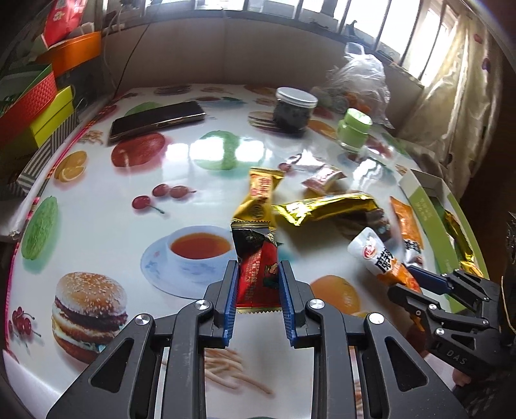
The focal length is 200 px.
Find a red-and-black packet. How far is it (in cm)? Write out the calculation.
Position in the image: (255, 243)
Opposite edges: (253, 222), (259, 311)
Span in pixels = sqrt((259 - 253)^2 + (311 - 222)^2) = 89 px
Physical span ≈ 5.4 cm
Distance = focal length * physical span / span in pixels = 200 * 5.4 / 89 = 12.1 cm
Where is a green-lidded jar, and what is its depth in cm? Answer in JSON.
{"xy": [353, 127], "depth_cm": 27.6}
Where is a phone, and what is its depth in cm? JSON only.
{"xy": [163, 117], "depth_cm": 26.5}
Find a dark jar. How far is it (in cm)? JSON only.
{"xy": [294, 106], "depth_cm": 27.7}
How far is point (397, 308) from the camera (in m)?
0.151
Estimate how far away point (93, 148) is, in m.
0.216
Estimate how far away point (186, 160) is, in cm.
22.3
